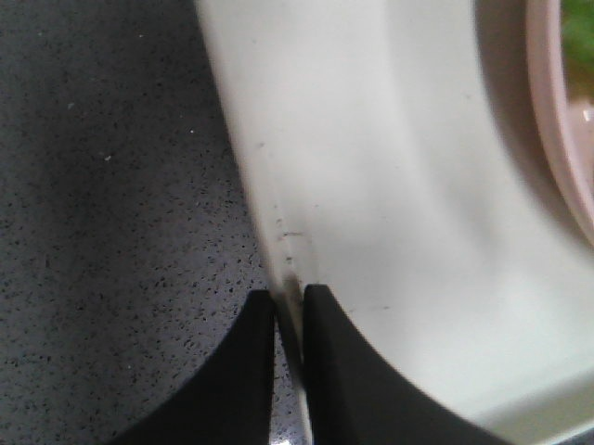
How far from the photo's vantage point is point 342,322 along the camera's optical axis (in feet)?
0.31

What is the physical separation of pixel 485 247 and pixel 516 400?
51mm

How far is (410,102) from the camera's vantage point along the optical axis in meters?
0.13

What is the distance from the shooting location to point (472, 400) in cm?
14.6

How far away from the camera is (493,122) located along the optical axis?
0.450ft

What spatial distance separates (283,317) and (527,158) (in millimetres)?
87

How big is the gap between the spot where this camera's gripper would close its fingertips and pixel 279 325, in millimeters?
5

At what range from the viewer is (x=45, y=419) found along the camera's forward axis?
0.24m

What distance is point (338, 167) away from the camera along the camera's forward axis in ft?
0.44

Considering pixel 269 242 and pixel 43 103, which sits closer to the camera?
pixel 269 242

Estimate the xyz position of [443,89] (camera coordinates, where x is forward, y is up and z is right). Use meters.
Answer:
(0.134, 0.033, 0.046)

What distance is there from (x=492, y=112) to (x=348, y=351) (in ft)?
0.30

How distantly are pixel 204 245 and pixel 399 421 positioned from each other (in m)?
0.21

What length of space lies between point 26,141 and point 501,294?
0.26m

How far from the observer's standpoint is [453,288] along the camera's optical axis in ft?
0.47

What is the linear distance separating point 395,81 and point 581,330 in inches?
3.95

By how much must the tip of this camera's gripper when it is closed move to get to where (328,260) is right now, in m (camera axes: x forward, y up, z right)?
(0.017, 0.012, 0.012)

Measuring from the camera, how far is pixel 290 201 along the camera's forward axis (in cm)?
13.5

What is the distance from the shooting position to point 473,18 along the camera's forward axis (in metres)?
0.13

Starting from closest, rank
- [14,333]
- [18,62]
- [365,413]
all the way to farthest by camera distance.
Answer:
[365,413] → [14,333] → [18,62]

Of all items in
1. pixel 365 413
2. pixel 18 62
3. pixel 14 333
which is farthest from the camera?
pixel 18 62

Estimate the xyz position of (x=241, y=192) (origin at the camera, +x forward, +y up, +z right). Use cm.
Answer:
(26.9, 0.5, -2.7)

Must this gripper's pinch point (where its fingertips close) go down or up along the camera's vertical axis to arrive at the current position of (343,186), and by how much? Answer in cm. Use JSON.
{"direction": "up", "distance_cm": 3.4}

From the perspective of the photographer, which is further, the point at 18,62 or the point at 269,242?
the point at 18,62

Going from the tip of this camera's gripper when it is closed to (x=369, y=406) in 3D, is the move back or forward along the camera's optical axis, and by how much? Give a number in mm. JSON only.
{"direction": "back", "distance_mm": 54}

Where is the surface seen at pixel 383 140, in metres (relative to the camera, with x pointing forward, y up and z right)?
(0.135, 0.018, 0.029)

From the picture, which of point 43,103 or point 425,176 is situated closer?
point 425,176
